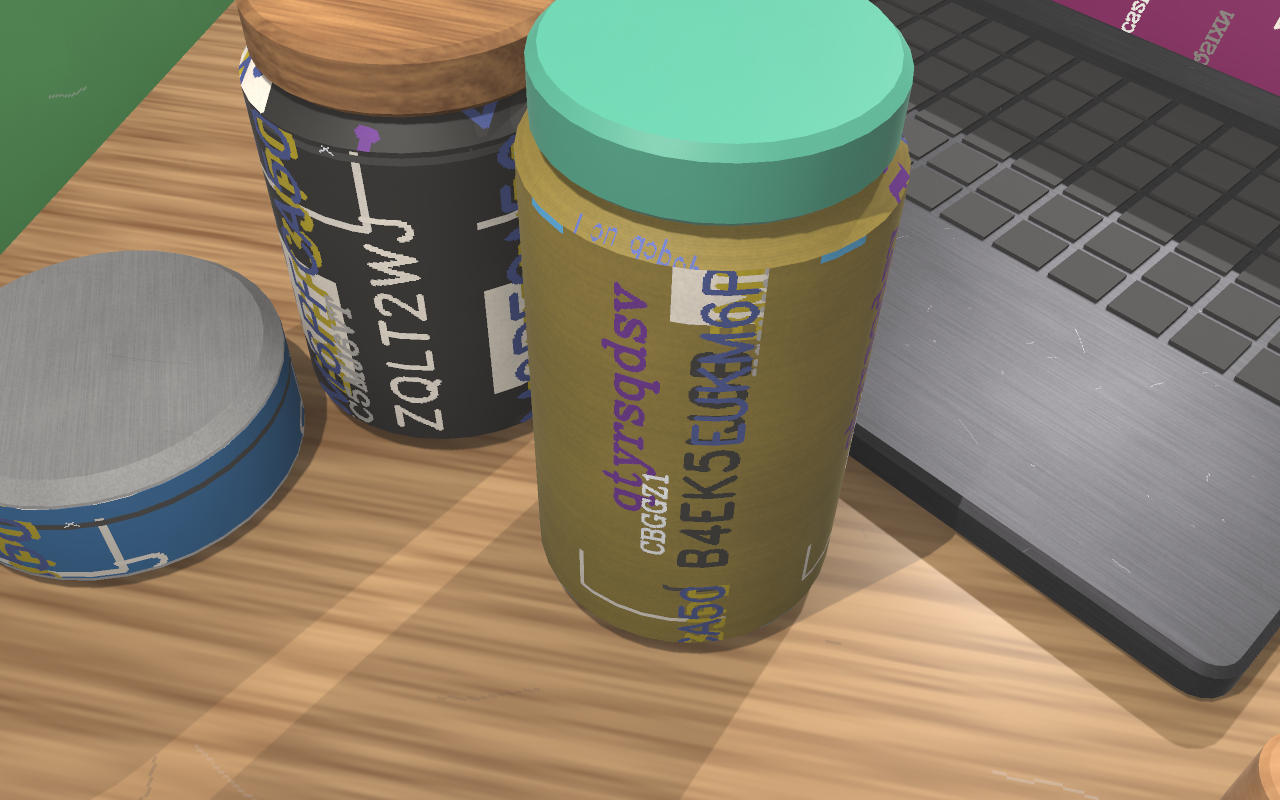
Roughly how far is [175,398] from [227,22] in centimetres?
24.2

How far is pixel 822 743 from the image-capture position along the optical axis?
0.249 m

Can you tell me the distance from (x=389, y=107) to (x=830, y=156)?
0.099m

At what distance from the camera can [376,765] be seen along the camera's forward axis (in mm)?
244

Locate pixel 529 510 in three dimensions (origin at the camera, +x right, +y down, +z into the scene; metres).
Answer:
(-0.027, 0.027, 0.291)

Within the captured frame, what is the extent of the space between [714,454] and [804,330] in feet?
0.101

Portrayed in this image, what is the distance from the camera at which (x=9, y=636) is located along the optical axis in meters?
0.263

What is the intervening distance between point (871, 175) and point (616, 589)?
0.354 feet

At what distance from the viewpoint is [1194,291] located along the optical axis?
1.093 ft

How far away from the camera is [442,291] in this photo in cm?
26.4

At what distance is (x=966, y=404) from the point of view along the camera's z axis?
30.2 cm

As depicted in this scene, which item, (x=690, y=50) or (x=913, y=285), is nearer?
(x=690, y=50)

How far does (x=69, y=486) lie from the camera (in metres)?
0.250

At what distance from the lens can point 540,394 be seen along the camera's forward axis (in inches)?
9.07

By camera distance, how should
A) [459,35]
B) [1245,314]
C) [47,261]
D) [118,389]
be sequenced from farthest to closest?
[47,261]
[1245,314]
[118,389]
[459,35]

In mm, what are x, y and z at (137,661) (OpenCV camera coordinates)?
(-111, 58, 260)

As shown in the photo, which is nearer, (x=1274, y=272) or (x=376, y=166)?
(x=376, y=166)
